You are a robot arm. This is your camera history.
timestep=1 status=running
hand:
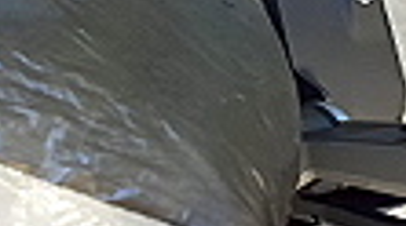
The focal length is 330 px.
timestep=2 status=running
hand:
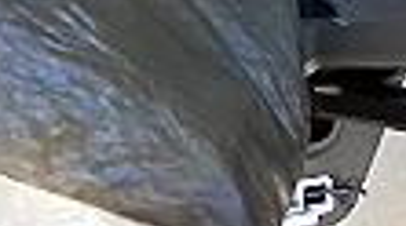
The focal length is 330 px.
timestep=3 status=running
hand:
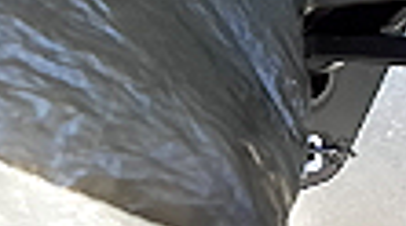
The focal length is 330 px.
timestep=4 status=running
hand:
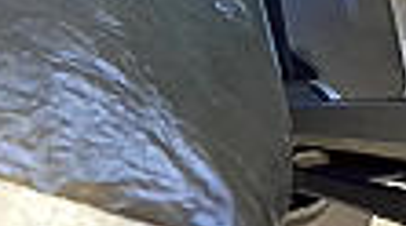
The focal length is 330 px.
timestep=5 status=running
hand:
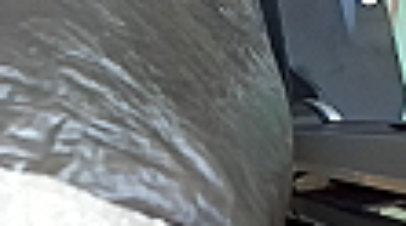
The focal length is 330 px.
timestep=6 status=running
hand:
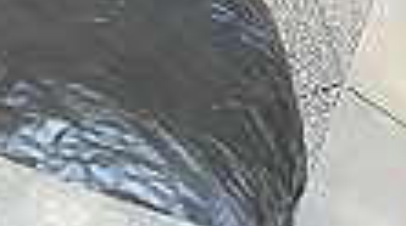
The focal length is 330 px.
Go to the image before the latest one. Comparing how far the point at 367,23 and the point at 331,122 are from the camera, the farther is the point at 367,23.
